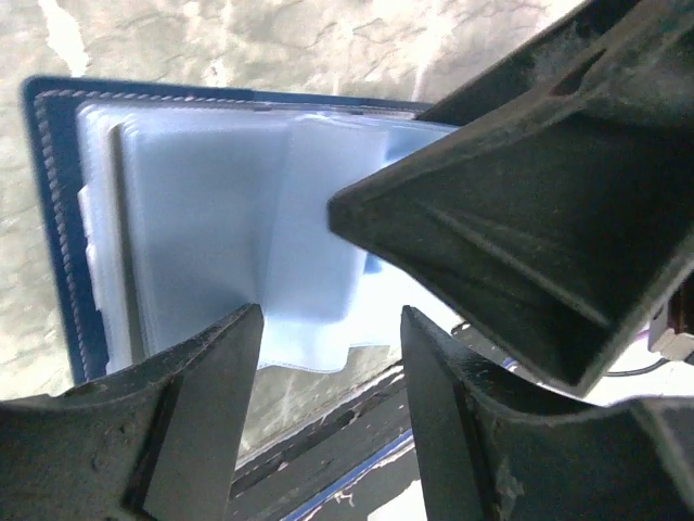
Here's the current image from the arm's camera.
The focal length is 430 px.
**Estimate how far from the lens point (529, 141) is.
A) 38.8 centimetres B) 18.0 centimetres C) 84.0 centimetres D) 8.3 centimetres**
D

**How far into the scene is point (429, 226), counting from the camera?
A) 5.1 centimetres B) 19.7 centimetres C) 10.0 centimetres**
C

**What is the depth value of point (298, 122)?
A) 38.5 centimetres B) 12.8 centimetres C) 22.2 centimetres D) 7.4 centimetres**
B

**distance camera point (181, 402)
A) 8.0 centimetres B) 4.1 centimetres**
A

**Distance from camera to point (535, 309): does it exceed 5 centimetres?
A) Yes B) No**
A

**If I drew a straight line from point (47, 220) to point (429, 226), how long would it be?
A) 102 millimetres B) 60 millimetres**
A

